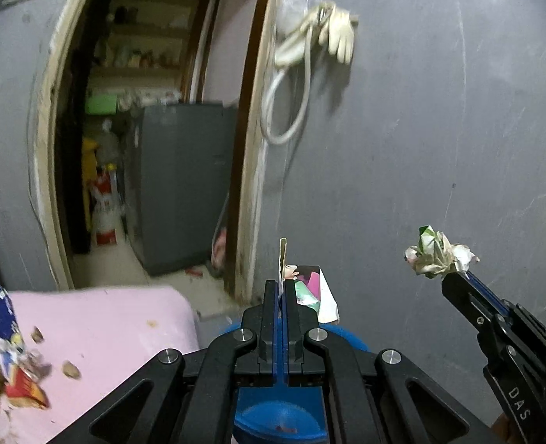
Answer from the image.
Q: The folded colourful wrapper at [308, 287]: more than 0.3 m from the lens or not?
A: nope
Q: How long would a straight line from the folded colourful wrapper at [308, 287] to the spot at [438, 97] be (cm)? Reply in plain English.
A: The Euclidean distance from the folded colourful wrapper at [308, 287] to the spot at [438, 97] measures 59.4 cm.
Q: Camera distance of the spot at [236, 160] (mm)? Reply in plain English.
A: The spot at [236, 160] is at a depth of 900 mm.
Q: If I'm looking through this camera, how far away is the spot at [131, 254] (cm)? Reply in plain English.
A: The spot at [131, 254] is at a depth of 127.5 cm.
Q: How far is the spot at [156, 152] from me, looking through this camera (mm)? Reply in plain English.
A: From where the picture was taken, the spot at [156, 152] is about 912 mm away.
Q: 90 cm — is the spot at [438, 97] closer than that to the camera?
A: yep
